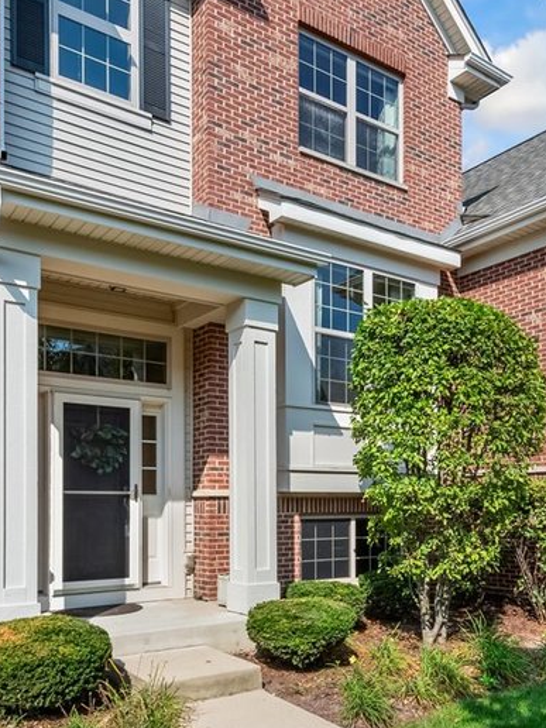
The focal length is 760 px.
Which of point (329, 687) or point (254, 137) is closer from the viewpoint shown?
point (329, 687)

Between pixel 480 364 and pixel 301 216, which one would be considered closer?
pixel 480 364

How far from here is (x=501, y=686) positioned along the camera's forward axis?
6544 millimetres

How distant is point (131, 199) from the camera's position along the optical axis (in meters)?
9.04

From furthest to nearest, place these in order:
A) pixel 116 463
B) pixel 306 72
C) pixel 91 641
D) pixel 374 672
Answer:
pixel 306 72 > pixel 116 463 > pixel 374 672 > pixel 91 641

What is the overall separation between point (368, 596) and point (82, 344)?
4.45m

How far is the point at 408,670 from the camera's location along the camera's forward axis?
22.3ft

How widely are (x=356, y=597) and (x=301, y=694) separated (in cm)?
189

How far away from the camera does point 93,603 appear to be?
322 inches

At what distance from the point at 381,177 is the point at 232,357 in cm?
430

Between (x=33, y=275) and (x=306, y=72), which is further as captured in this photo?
(x=306, y=72)

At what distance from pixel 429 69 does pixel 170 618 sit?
909 cm

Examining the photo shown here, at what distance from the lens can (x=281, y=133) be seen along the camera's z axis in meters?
9.99

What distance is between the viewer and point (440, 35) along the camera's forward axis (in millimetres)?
12281

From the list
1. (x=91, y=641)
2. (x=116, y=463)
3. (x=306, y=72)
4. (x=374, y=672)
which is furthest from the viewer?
(x=306, y=72)

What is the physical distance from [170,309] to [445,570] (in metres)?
4.38

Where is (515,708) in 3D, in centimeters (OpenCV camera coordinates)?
(196, 279, 590)

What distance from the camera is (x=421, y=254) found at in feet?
36.5

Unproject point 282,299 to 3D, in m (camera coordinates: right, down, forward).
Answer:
(0.12, -0.74, 9.03)

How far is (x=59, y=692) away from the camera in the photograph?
5.28 meters

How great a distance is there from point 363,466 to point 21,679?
400cm

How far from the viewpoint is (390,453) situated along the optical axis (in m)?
7.70

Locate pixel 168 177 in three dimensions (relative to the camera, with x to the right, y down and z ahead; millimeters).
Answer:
(-1260, -2245, 9401)
